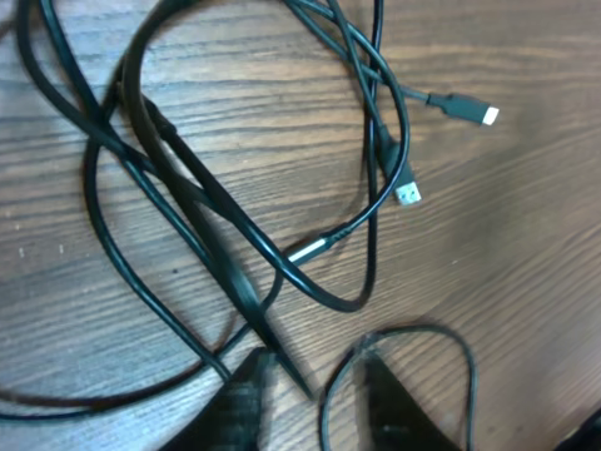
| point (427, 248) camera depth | 26.2 centimeters |
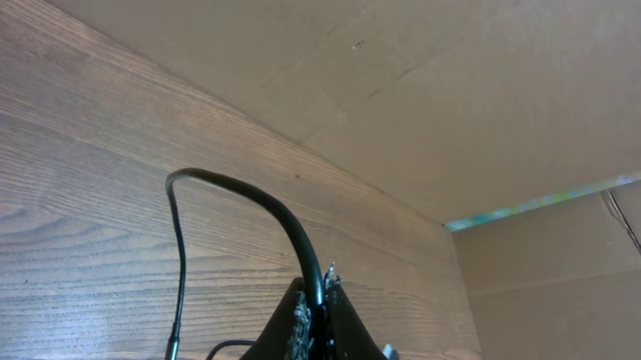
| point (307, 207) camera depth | 60.5 centimeters |
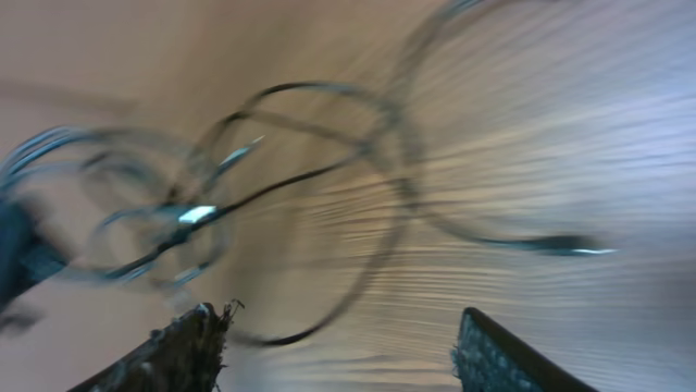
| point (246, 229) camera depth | 48.7 centimeters |
